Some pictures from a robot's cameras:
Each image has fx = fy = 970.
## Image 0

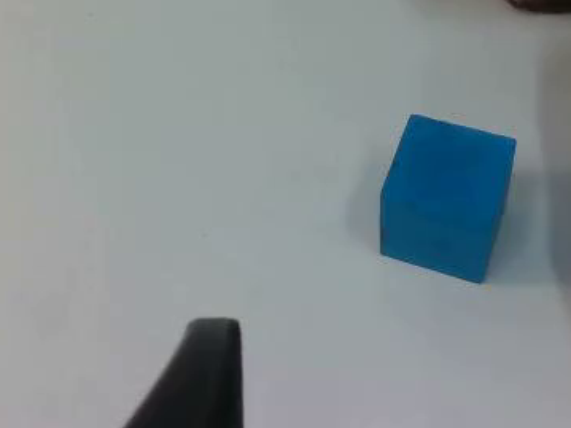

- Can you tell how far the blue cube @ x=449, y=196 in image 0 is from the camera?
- Approximately 41.3 centimeters.
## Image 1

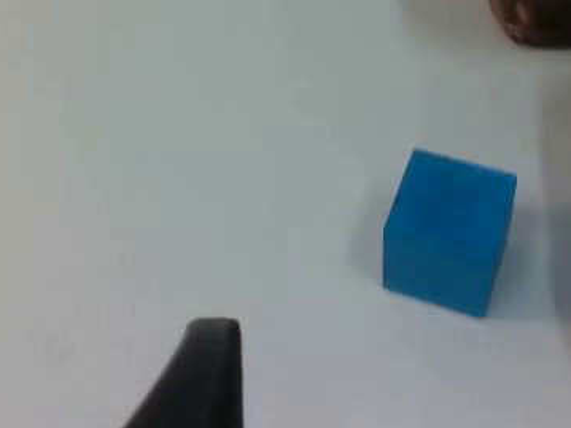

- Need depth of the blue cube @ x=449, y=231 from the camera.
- Approximately 42.1 centimeters.
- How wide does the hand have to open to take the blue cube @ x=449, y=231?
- Approximately 5.1 centimeters.
